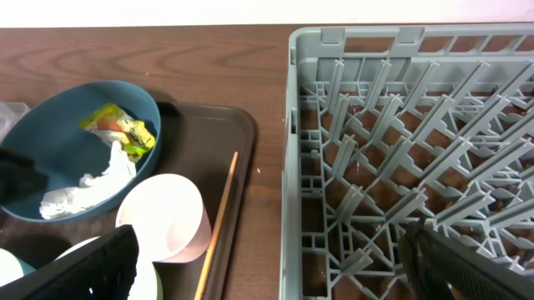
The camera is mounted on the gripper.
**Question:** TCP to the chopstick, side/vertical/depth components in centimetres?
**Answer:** 6 cm left, 16 cm down, 13 cm forward.

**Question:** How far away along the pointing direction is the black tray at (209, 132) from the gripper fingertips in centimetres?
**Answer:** About 28 cm.

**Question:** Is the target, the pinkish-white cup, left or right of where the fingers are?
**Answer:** Left.

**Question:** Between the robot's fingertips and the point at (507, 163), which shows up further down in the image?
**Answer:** The robot's fingertips.

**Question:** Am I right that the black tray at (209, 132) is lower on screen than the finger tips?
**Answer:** No.

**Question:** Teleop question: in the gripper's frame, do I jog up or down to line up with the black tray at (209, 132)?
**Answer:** Down.

